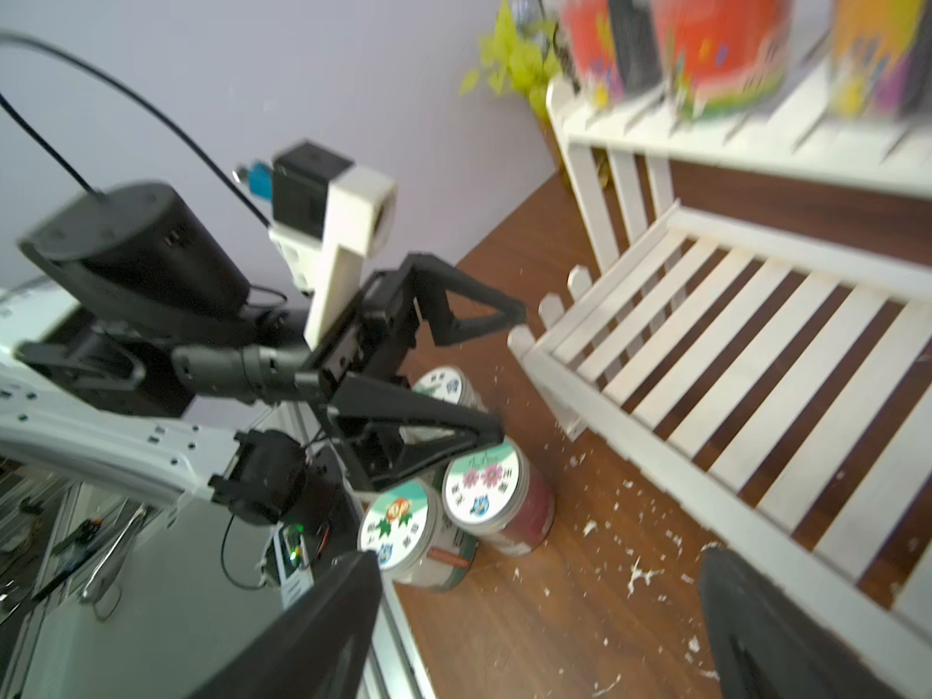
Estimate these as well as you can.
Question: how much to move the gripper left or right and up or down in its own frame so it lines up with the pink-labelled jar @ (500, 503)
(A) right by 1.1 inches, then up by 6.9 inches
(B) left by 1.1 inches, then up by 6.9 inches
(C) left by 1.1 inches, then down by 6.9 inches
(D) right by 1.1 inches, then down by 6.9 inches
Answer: C

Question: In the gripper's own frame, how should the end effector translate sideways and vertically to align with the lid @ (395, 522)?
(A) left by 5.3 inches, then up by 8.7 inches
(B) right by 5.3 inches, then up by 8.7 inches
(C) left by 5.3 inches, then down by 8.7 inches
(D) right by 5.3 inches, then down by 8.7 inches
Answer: C

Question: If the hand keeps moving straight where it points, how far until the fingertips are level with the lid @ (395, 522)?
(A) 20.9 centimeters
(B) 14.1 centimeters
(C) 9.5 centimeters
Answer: A

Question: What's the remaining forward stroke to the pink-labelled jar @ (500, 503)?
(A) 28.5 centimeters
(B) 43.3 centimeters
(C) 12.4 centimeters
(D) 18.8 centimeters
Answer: D

